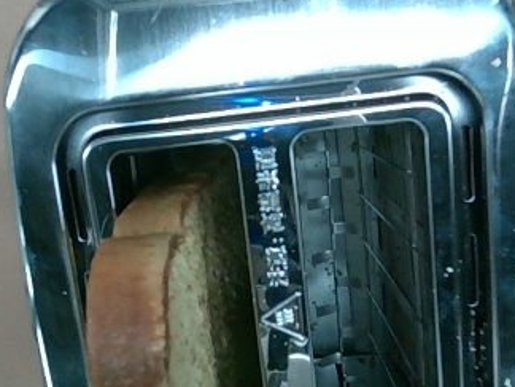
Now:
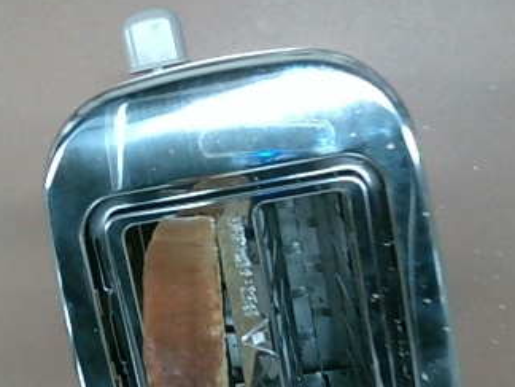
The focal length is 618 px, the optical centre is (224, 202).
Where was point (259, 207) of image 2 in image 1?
[300, 138]
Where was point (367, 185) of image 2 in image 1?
[452, 116]
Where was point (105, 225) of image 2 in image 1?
[84, 151]
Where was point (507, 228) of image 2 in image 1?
out of view
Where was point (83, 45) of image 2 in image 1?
out of view
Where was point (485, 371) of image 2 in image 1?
out of view
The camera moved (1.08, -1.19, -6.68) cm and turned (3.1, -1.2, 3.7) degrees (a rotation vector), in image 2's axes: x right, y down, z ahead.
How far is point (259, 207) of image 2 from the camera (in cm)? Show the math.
In image 1: (300, 138)
Lens distortion: small
Corrected for the turn = (300, 138) rotated by (-3.1, 1.2, -3.7) degrees = (310, 166)
Parallax in x = 310 - 259 = 51 px
Pixels from centre = 310 - 224 = 86 px
Depth = (focal length * move right - pixels from centre * move ahead) / parallax = (618 * 1.08 - 86 * (-6.68)) / 51 = (667.44 - (-574.48)) / 51 = 1241.92 / 51 = 24.4 cm
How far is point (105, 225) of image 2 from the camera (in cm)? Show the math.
In image 1: (84, 151)
Lens distortion: small
Corrected for the turn = (84, 151) rotated by (-3.1, 1.2, -3.7) degrees = (96, 193)
Parallax in y = 193 - 225 = -32 px
Pixels from centre = 193 - 202 = -9 px
Depth = (focal length * move down - pixels from centre * move ahead) / parallax = (618 * (-1.19) - (-9) * (-6.68)) / (-32) = (-735.42 - 60.12) / (-32) = -795.54 / (-32) = 24.9 cm
